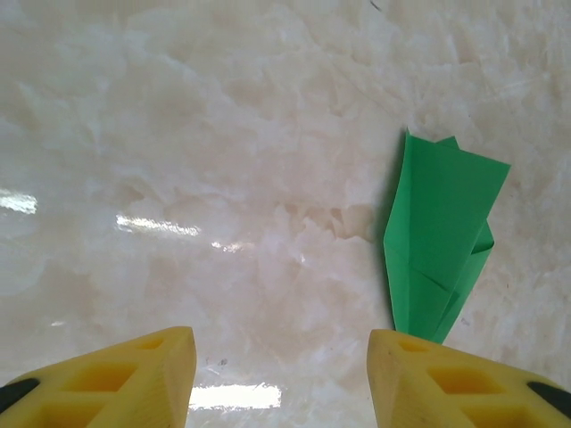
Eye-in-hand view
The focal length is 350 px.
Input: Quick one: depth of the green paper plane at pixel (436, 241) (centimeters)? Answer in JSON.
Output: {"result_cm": 26.0}
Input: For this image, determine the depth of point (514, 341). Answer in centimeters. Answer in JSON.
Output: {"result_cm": 35.7}
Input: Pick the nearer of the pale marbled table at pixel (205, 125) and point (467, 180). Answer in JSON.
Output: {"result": "pale marbled table at pixel (205, 125)"}
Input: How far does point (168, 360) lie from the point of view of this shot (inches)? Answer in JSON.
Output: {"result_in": 2.9}
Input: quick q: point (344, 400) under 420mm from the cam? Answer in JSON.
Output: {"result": true}
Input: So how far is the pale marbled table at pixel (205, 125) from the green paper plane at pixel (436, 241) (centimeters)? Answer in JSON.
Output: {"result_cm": 18.4}
